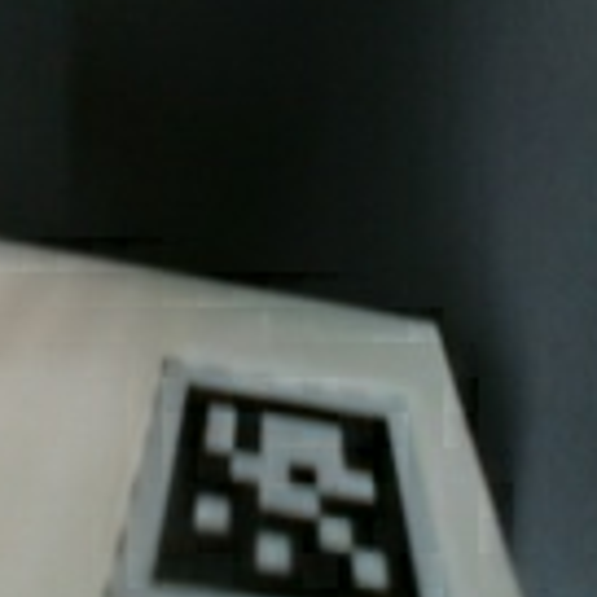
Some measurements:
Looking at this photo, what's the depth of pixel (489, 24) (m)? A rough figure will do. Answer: About 0.08m
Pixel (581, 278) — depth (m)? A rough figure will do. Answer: About 0.08m
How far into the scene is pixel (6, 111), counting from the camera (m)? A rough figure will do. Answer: About 0.08m
